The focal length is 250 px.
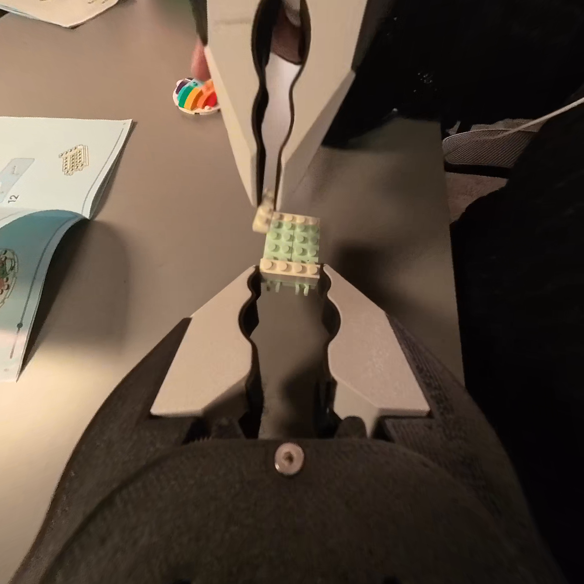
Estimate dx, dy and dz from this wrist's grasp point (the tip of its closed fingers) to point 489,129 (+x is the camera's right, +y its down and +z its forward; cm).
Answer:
(28.8, -22.3, 20.6)

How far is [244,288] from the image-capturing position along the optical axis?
111 mm

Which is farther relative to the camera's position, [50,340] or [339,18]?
[50,340]

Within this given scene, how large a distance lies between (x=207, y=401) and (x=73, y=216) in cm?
20.3

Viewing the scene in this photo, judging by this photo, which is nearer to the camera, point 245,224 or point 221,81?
point 221,81

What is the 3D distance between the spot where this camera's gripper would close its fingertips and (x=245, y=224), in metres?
0.07

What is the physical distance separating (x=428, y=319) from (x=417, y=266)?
4.2 cm

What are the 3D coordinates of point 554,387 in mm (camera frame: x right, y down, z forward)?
(130, 47, 122)

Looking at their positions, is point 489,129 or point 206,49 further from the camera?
point 489,129

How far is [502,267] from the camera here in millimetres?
155

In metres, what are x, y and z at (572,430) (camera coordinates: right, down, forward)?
(0.131, 0.065, 0.114)

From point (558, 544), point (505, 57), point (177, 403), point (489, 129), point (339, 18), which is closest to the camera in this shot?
point (177, 403)

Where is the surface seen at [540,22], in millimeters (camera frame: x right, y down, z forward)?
(188, -203, 185)

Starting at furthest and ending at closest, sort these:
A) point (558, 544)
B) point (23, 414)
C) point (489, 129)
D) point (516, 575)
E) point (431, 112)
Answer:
point (489, 129), point (431, 112), point (23, 414), point (558, 544), point (516, 575)

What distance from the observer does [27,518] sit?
0.391 feet

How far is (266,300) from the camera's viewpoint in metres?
0.17

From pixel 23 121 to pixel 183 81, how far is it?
0.16m

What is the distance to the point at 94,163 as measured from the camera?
21.8 centimetres

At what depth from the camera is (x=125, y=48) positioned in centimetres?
30.7

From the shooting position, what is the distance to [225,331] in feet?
0.29

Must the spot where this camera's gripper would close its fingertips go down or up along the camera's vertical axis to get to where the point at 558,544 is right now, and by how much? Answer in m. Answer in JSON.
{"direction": "down", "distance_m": 0.136}

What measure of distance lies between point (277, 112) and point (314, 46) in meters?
0.19

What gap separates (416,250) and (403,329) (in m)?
0.13

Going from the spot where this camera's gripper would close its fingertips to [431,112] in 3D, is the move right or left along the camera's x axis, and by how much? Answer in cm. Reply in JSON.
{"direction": "right", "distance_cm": 14.3}

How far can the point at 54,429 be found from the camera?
0.443 feet

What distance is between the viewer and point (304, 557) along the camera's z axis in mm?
39

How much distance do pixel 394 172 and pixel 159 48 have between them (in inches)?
13.31
